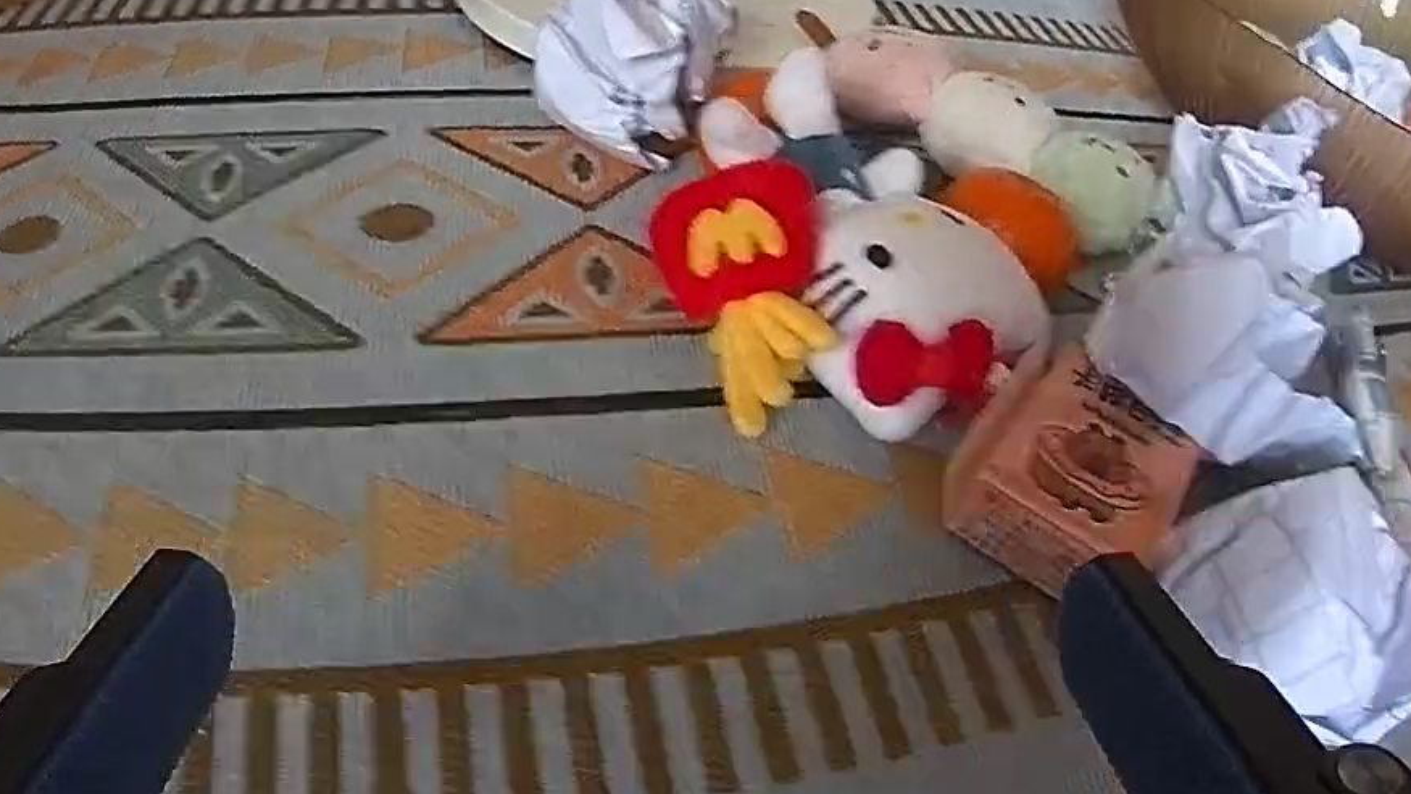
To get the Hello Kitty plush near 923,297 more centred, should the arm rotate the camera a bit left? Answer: no
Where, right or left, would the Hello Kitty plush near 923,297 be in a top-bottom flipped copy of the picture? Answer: right
